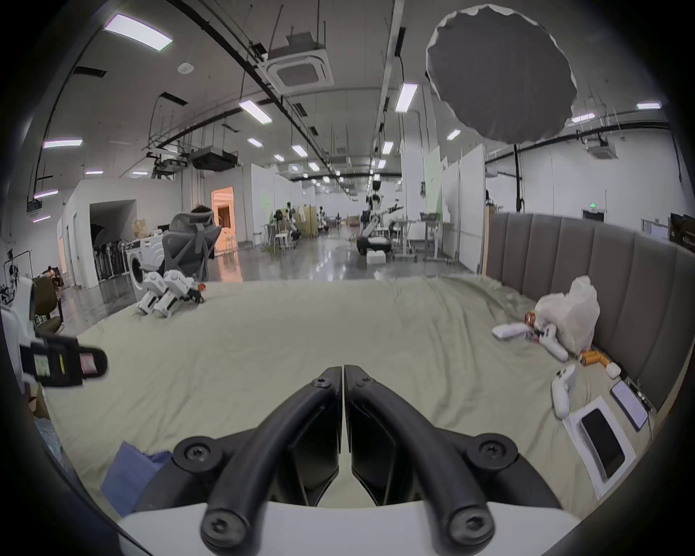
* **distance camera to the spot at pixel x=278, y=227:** 6.0 meters
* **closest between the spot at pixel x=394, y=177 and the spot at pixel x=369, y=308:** The spot at pixel x=369, y=308
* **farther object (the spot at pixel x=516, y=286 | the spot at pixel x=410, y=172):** The spot at pixel x=410, y=172
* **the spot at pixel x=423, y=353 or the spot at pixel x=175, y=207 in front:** The spot at pixel x=423, y=353
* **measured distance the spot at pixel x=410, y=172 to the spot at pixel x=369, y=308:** 5.8 meters
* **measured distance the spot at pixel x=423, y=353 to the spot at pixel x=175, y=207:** 8.4 meters
